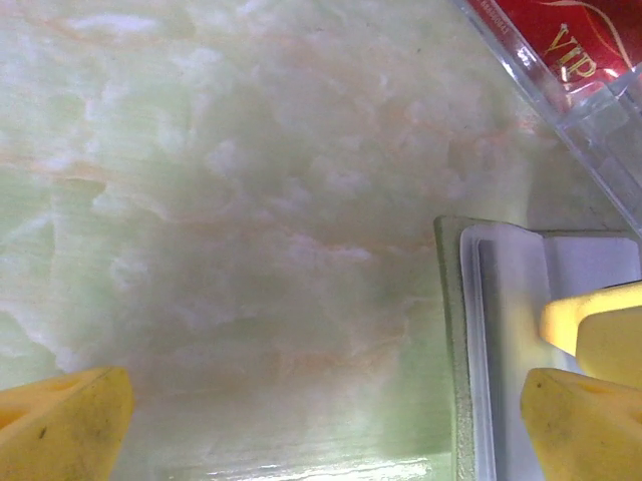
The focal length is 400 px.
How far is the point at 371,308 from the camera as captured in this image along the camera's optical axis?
0.163m

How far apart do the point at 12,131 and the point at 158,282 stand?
0.068 metres

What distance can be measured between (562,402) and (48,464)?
9.7cm

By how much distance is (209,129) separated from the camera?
0.494 ft

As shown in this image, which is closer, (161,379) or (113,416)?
(113,416)

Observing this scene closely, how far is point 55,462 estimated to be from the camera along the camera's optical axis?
0.228ft

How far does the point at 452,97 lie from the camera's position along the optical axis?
0.636 feet

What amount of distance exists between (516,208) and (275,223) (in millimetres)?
124

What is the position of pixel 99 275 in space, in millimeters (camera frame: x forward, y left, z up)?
(131, 74, -12)

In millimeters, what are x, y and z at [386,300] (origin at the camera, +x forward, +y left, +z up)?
(166, -28, -25)

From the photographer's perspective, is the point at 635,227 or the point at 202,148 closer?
the point at 202,148

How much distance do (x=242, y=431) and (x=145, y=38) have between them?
14.9 cm

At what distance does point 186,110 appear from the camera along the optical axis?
14.9 cm

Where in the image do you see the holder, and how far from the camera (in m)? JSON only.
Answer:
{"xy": [512, 301], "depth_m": 0.155}

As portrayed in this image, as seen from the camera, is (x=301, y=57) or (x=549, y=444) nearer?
(x=549, y=444)

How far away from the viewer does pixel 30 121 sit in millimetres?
131

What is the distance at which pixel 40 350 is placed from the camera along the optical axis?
12.2 centimetres

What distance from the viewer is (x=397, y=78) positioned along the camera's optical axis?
0.605 feet
